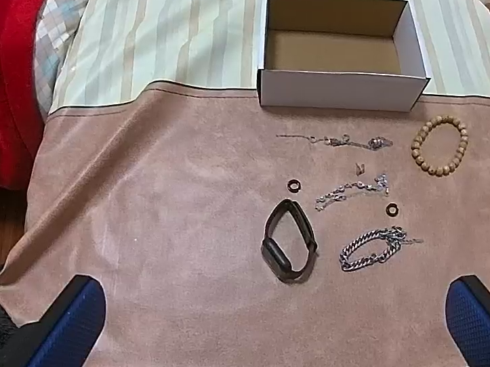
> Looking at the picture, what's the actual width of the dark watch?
about 2.2in
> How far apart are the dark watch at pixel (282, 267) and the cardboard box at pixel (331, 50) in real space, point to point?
about 10.8in
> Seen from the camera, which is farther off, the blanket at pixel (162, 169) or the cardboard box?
the cardboard box
